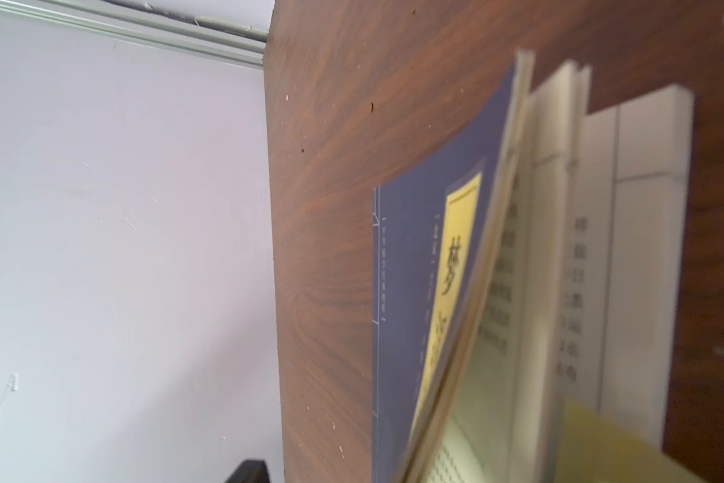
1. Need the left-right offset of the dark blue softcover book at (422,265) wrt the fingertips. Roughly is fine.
Close to 1 inch to the right.
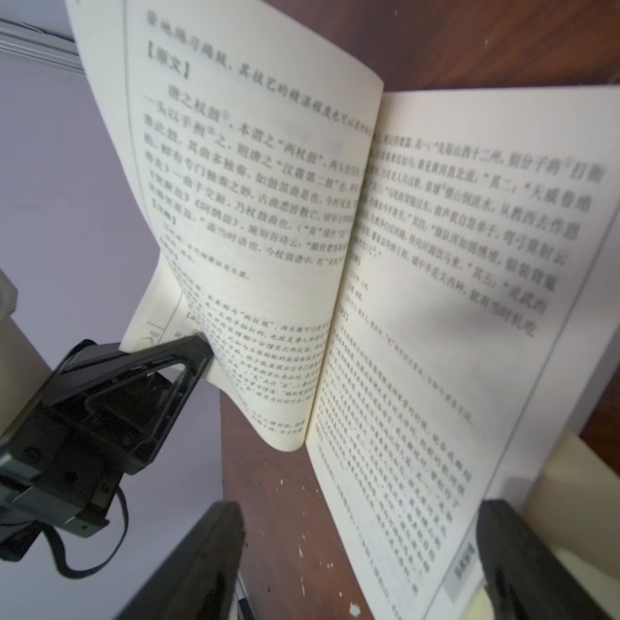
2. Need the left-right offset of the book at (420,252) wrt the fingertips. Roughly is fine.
Close to 1 inch to the right.
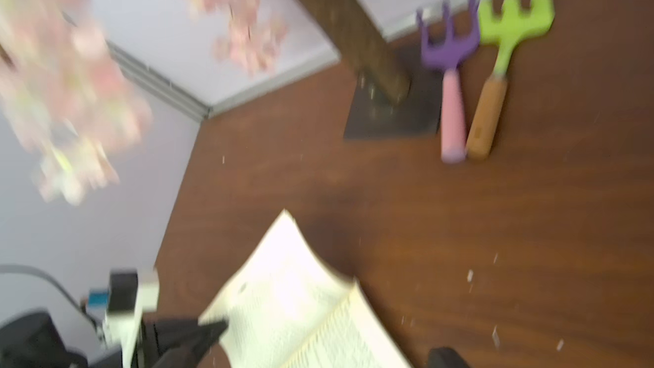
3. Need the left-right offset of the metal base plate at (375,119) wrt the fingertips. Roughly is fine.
Close to 5 inches to the right.
